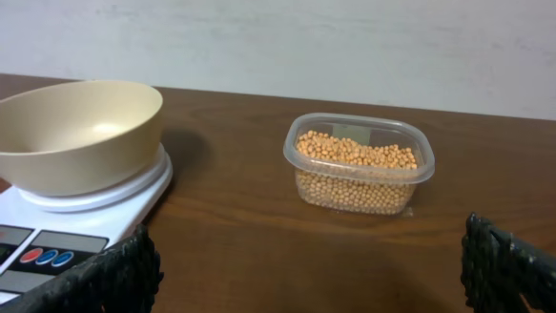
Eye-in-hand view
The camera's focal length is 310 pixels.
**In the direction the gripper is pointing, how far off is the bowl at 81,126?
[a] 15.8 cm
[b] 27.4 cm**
[b] 27.4 cm

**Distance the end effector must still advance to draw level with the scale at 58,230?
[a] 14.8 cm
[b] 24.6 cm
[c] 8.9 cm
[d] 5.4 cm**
[a] 14.8 cm

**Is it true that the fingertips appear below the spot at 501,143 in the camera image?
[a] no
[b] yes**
[b] yes

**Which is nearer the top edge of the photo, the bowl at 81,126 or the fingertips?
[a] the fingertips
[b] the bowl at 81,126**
[b] the bowl at 81,126

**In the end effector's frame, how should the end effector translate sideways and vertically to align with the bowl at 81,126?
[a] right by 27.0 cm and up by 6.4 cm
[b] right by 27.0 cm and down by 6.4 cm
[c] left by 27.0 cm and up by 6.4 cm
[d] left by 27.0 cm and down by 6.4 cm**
[d] left by 27.0 cm and down by 6.4 cm

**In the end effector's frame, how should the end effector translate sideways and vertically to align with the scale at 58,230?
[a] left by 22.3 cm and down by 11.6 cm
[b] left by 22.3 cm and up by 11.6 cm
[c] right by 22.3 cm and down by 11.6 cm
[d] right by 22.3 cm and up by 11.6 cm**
[a] left by 22.3 cm and down by 11.6 cm

